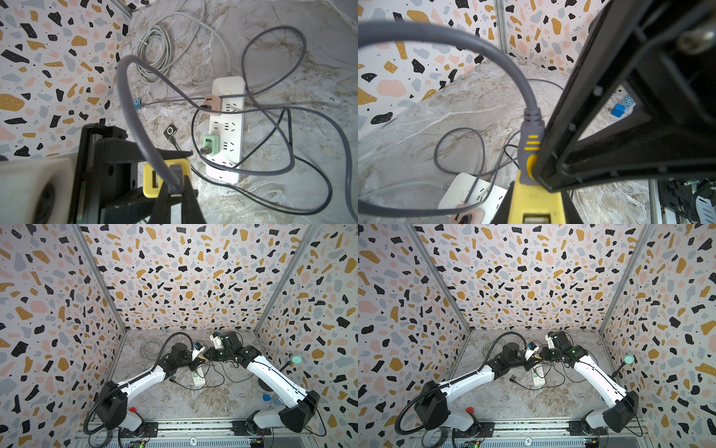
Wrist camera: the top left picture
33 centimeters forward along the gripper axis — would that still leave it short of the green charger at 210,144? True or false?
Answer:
false
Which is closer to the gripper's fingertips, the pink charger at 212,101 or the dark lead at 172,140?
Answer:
My pick is the pink charger.
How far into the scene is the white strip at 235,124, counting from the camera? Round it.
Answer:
29 centimeters, roughly.
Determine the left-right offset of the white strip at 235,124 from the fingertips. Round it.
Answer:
For the white strip at 235,124: 13 centimeters to the right.
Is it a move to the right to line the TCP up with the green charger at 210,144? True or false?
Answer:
true
